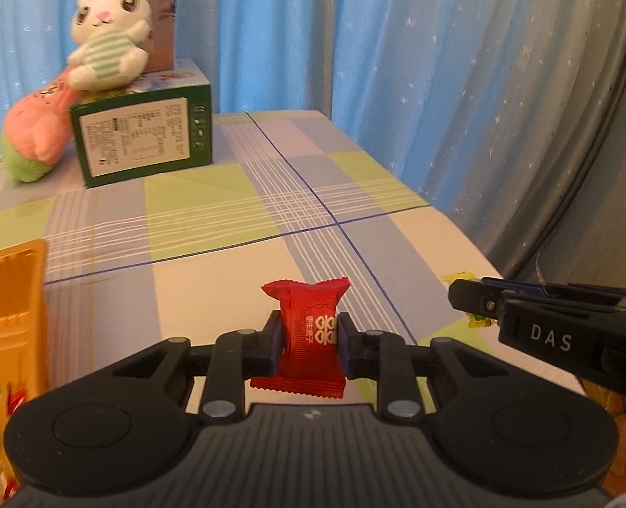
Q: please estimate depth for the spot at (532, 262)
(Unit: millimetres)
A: 1085
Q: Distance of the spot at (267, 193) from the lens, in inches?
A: 16.2
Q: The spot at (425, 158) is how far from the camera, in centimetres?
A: 90.2
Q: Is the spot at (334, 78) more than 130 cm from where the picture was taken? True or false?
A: false
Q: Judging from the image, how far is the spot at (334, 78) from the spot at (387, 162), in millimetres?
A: 288
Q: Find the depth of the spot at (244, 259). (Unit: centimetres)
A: 32.3
